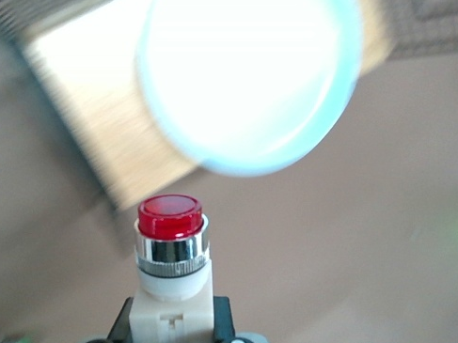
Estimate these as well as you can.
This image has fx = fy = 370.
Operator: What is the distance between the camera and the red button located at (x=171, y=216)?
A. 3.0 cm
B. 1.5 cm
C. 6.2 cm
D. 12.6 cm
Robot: D
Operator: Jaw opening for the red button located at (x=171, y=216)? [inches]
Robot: 0.9 in.
